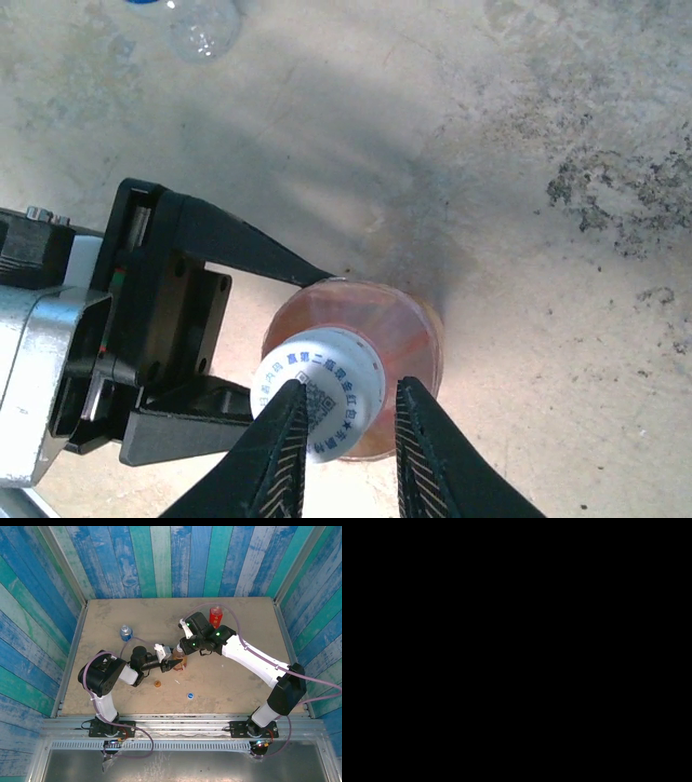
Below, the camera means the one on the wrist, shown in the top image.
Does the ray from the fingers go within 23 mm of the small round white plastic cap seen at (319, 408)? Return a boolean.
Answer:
true
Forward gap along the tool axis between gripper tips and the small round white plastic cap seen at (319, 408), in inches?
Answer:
0.2 in
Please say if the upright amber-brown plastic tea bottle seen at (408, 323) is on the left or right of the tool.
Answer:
right
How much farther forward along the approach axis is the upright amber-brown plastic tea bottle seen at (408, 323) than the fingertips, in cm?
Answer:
5.1 cm
